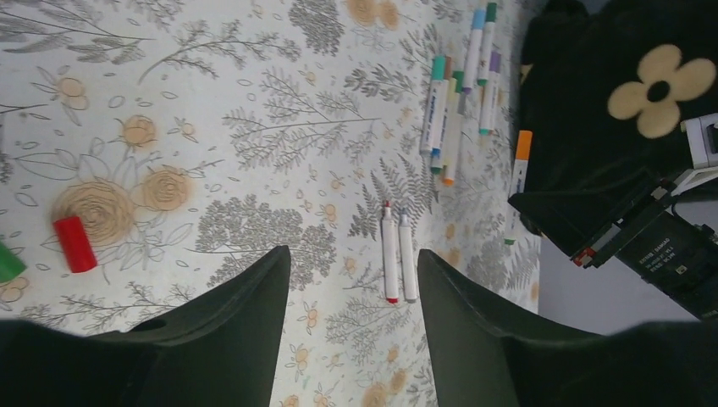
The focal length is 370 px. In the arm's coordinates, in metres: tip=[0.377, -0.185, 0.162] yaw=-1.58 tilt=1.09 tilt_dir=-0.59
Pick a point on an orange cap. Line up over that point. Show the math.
Orange cap: pixel (524, 135)
Spot straight below the gripper: (202, 228)
Offset right in the image ~ 0.290 m
Offset up in the image ~ 0.086 m
Image right, in the arm's axes = (cos(yaw), sin(yaw)) = (cos(-1.58), sin(-1.58)) = (-0.009, -1.000)
Image up, in the arm's axes = (-sin(yaw), cos(yaw)) = (1.000, -0.009)
Move = offset right * image right + offset up * image up = 0.290 * (-0.009, -1.000) + 0.086 * (1.000, -0.009) = (0.083, -0.291) m
New position = tip + move = (0.377, -0.185) + (0.083, -0.291) = (0.460, -0.476) m
Length of the move = sqrt(0.083**2 + (-0.291)**2) = 0.303 m
Lined up already (within 0.02 m)? 0.303 >= 0.02, so no
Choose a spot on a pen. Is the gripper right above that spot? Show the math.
Pen: pixel (387, 222)
Spot straight below the gripper: (202, 228)
Offset right in the image ~ 0.189 m
Offset up in the image ~ -0.006 m
Image right, in the arm's axes = (cos(yaw), sin(yaw)) = (cos(-1.58), sin(-1.58)) = (-0.009, -1.000)
Image up, in the arm's axes = (-sin(yaw), cos(yaw)) = (1.000, -0.009)
Move = offset right * image right + offset up * image up = 0.189 * (-0.009, -1.000) + (-0.006) * (1.000, -0.009) = (-0.008, -0.189) m
New position = tip + move = (0.377, -0.185) + (-0.008, -0.189) = (0.369, -0.374) m
Length of the move = sqrt((-0.008)**2 + (-0.189)**2) = 0.189 m
Lined up (within 0.02 m)? 0.189 >= 0.02, so no
